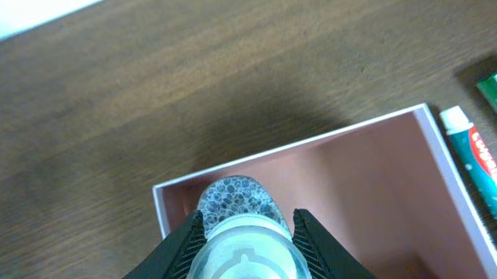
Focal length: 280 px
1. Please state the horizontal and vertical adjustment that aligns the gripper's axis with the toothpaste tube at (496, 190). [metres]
Right: 0.222 m, down: 0.090 m.
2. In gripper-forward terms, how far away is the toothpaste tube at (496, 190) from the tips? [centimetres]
Roughly 12.7 cm.
